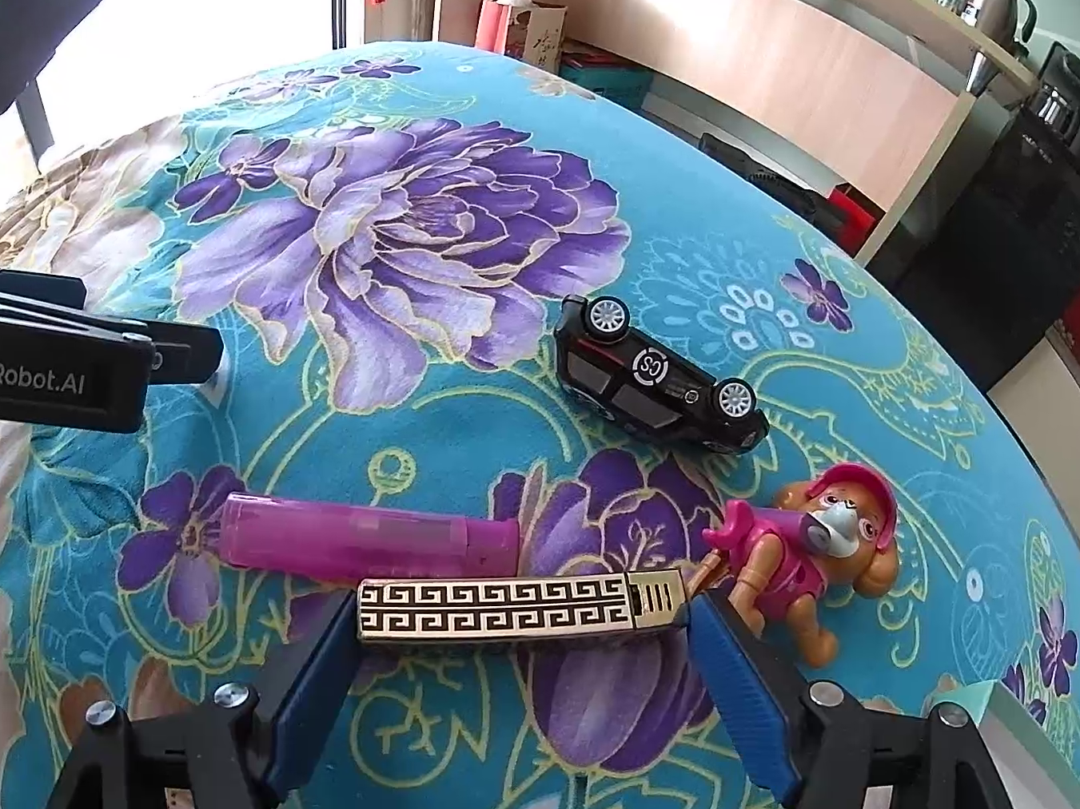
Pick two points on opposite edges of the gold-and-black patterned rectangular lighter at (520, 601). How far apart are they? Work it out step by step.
Actual span ≈ 1.5 cm
Opposite edges: (520, 578), (522, 641)
Span in pixels = √((522 − 520)² + (641 − 578)²) = 63 px
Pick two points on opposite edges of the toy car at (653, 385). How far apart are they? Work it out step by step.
Actual span ≈ 2.7 cm
Opposite edges: (625, 428), (675, 352)
Span in pixels = √((675 − 625)² + (428 − 352)²) = 91 px
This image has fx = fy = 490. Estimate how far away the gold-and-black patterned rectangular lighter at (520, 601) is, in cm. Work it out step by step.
Distance from the camera = focal length × actual span / span in pixels = 490 × 1.5 / 63 = 11.7 cm
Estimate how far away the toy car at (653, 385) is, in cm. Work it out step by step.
Distance from the camera = focal length × actual span / span in pixels = 490 × 2.7 / 91 = 14.5 cm
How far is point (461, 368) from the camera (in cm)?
15.7
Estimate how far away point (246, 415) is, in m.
0.137
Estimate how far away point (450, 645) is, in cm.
10.8
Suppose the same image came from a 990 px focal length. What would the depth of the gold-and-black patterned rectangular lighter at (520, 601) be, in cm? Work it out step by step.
Distance from the camera = focal length × actual span / span in pixels = 990 × 1.5 / 63 = 23.6 cm
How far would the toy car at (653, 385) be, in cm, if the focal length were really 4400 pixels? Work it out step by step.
Distance from the camera = focal length × actual span / span in pixels = 4400 × 2.7 / 91 = 130.5 cm
